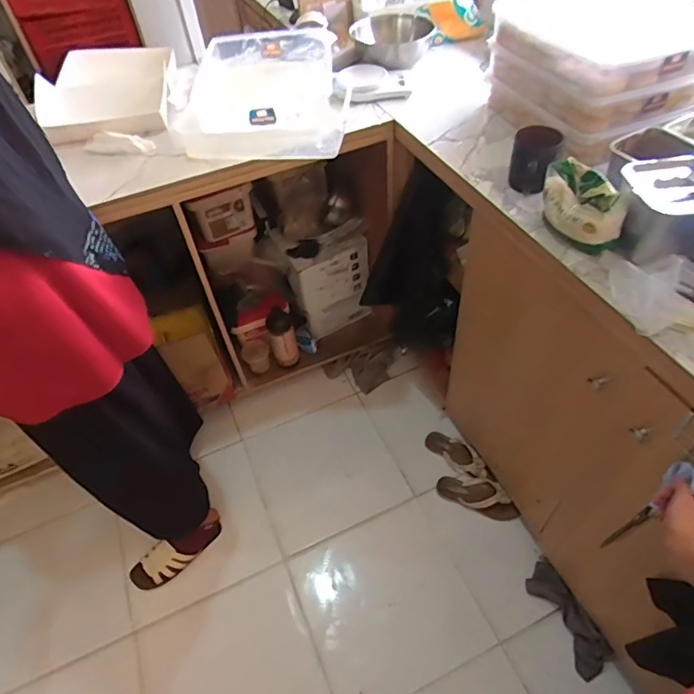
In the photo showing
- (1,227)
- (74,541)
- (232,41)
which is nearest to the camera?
(1,227)

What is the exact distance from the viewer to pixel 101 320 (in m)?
0.85

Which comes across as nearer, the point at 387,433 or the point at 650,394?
the point at 650,394

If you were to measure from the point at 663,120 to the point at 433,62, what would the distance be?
58.8 centimetres

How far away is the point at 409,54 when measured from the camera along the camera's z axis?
48.25 inches

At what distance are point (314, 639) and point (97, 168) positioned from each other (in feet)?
3.96

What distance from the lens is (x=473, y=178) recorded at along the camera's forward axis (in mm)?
939

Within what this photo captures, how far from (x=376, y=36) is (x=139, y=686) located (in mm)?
1681

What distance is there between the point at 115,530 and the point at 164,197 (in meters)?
0.95

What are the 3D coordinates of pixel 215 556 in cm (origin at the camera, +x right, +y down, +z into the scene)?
(-34.8, 55.6, 131.1)

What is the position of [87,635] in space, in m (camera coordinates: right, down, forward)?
(-0.647, 0.719, 1.233)

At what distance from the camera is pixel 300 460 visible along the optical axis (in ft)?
4.74

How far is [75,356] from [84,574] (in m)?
0.84

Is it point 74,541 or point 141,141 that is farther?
point 74,541

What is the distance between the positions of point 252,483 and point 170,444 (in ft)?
1.21

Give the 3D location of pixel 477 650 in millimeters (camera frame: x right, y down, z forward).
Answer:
(309, 720, 1175)

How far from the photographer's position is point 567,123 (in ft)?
2.85

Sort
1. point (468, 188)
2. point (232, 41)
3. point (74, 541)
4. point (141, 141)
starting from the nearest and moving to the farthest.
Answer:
point (468, 188)
point (141, 141)
point (232, 41)
point (74, 541)

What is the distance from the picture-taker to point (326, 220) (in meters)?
1.57

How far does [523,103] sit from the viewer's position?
3.334 feet

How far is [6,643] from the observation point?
1.24 metres

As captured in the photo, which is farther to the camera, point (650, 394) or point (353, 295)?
point (353, 295)

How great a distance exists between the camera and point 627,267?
27.46 inches
